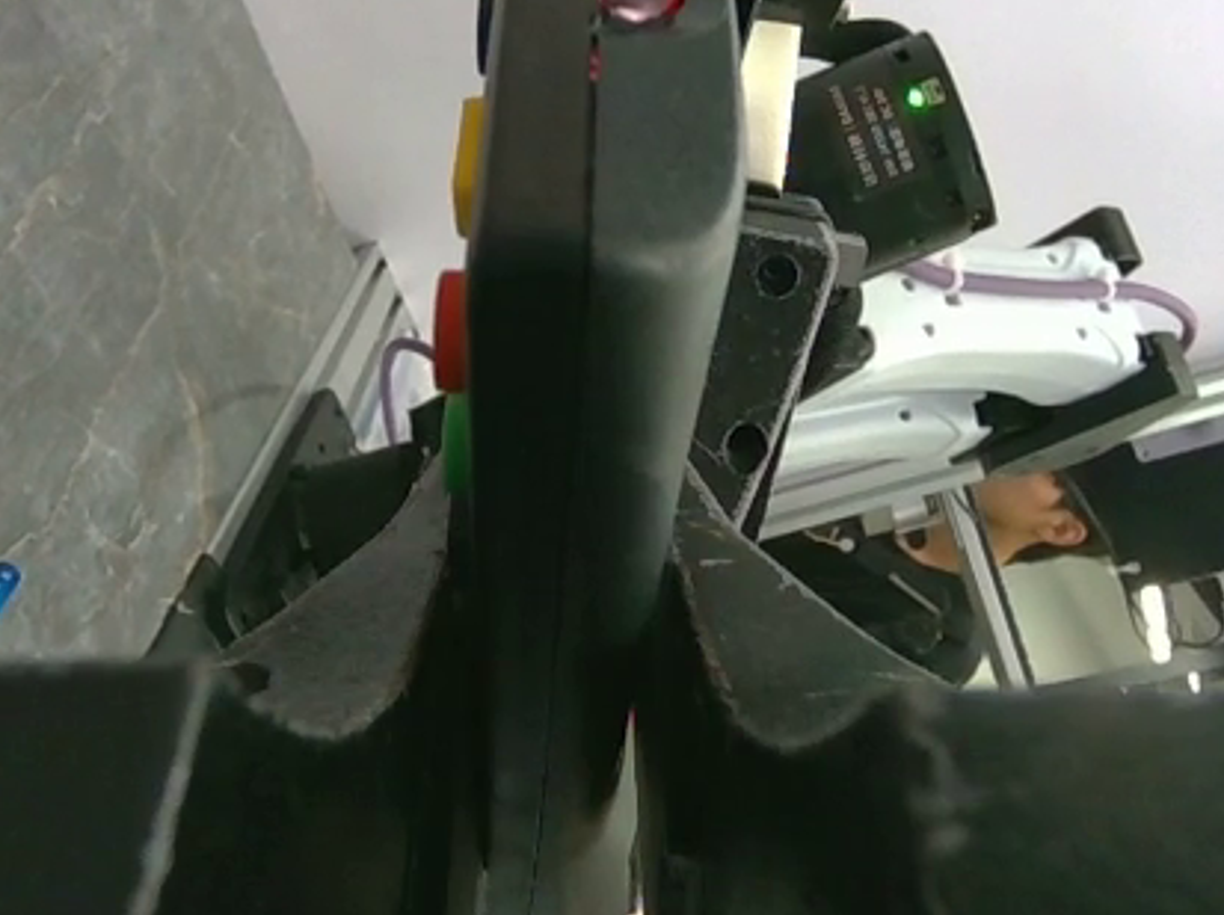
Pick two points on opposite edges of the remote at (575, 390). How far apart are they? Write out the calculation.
True size ≈ 1.4 cm
Endpoints: (472, 382), (700, 401)
Size in the image = sqrt((700 - 472)^2 + (401 - 382)^2) = 229 px
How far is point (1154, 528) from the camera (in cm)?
99.3
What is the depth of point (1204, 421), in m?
0.994
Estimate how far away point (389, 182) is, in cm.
80.0
